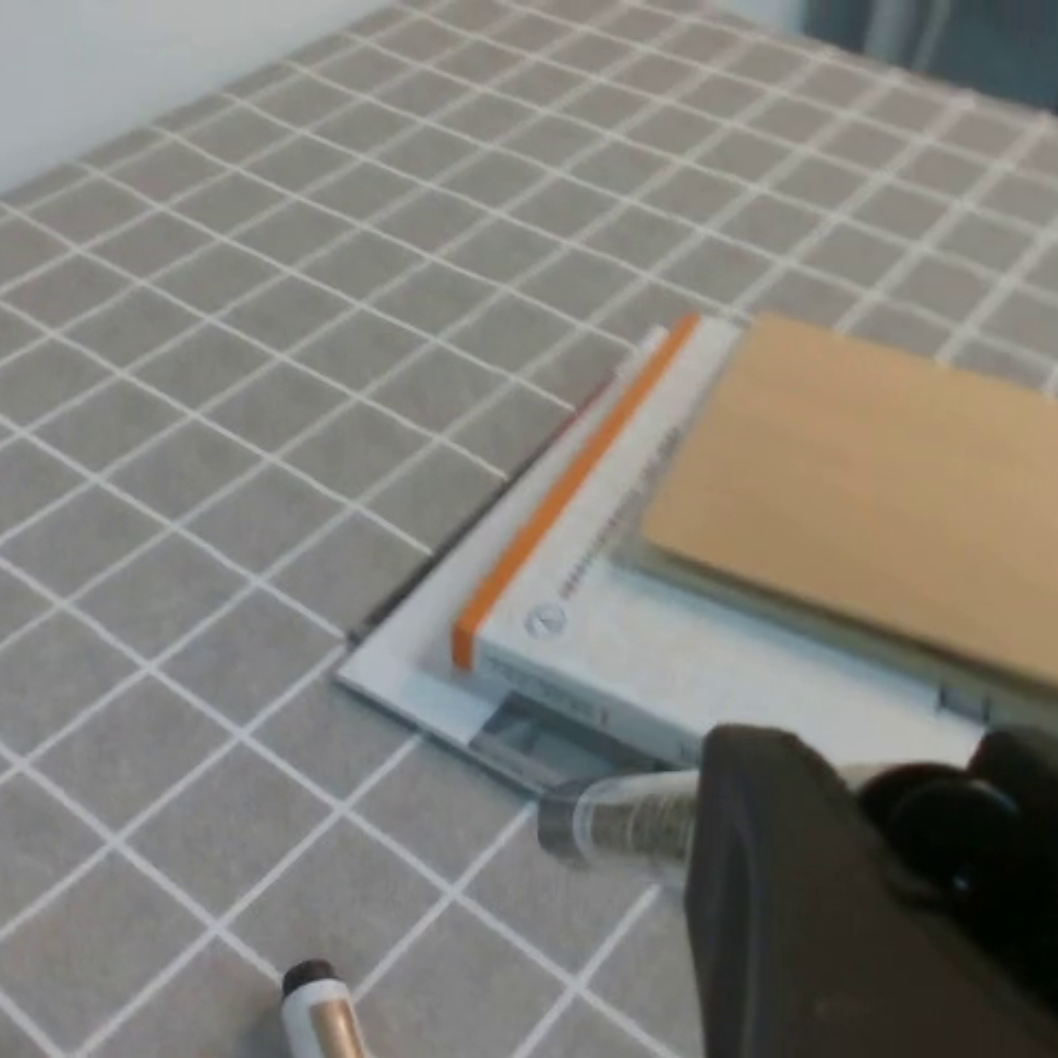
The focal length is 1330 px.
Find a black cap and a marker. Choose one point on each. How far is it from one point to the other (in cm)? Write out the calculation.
Black cap: at (309, 970), depth ≈ 31.9 cm
Marker: at (320, 1023), depth ≈ 30.8 cm
Offset in the image plane ≈ 0.9 cm
Depth offset = 31.9 - 30.8 = 1.1 cm
Total distance = √(offset in the image plane² + depth offset²) = √(0.9² + 1.1²) = 1.4 cm
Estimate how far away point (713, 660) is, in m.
0.385
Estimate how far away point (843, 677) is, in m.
0.380
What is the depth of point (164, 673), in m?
0.405
